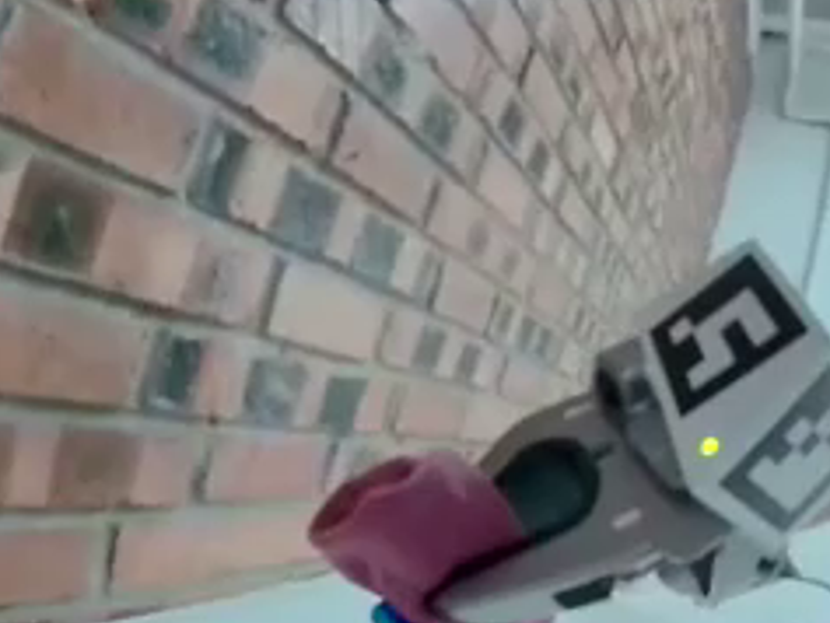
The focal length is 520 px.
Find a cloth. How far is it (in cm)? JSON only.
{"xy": [418, 526], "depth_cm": 20.3}
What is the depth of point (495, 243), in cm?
54.5
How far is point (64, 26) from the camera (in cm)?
17.4
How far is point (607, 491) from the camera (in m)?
0.205
